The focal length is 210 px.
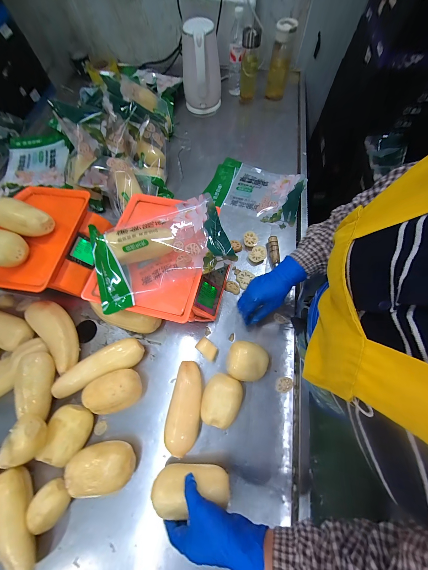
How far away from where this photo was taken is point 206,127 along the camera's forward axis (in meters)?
0.853

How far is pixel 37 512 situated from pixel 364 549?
0.493 metres

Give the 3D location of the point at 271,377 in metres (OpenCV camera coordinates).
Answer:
(0.132, 0.212, 0.470)

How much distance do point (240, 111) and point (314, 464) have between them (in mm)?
1665

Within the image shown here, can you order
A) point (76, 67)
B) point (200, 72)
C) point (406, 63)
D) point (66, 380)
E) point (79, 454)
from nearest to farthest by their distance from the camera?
point (79, 454)
point (66, 380)
point (406, 63)
point (200, 72)
point (76, 67)

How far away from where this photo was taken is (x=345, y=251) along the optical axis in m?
0.228

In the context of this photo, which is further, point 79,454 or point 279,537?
point 79,454

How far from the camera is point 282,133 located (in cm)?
78.5

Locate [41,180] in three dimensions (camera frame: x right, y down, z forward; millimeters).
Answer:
(-600, -365, 714)

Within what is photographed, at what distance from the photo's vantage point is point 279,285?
408 mm

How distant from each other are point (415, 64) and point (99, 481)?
3.998 feet

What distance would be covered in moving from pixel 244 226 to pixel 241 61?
2.249ft

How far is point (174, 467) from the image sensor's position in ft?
1.264

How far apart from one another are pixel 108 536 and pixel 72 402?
0.814 feet

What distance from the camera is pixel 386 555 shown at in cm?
23.2

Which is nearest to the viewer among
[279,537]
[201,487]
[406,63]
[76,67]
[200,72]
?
[279,537]

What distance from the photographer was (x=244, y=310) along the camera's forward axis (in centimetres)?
44.8

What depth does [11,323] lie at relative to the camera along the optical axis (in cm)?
49.2

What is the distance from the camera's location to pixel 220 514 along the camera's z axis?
0.308m

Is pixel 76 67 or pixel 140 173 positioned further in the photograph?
pixel 76 67

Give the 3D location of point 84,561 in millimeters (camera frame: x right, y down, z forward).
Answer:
(-230, 493, 366)

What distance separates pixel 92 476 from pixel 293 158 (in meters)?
1.028

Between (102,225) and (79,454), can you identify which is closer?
(79,454)
